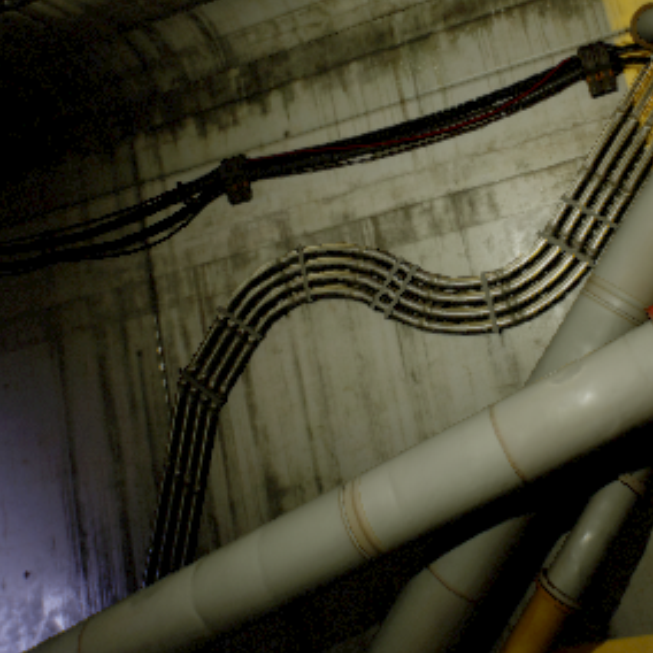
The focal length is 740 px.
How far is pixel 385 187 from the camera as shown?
5.65 metres

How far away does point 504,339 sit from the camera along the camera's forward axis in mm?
5288

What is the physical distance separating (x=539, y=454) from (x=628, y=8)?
331 cm

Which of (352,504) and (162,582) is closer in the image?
(352,504)

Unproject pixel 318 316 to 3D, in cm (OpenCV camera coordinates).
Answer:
(-3, -11, 587)

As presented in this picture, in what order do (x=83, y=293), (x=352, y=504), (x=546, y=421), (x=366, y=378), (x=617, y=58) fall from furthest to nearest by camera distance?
(x=83, y=293) > (x=366, y=378) > (x=617, y=58) > (x=352, y=504) > (x=546, y=421)

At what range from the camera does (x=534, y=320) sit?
205 inches

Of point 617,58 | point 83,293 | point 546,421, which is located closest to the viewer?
point 546,421

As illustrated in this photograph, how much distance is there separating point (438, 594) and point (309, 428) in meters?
1.66

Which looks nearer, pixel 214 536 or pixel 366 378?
pixel 366 378

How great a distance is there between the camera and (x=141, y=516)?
648 cm

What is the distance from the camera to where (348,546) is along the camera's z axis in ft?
14.7

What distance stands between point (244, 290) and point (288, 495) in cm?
161

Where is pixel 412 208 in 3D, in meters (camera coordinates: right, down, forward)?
(0.68, -0.92, 5.56)

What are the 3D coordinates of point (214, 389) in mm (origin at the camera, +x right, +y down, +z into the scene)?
(-840, 458, 6165)

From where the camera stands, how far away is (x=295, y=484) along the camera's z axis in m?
5.94

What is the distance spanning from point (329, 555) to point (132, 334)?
2901 mm

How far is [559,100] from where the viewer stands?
510cm

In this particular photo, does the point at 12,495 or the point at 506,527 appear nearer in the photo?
the point at 506,527

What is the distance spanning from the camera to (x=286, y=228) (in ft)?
19.6

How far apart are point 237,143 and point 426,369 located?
246cm

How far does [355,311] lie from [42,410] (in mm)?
2958

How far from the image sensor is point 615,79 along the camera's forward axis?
488 cm
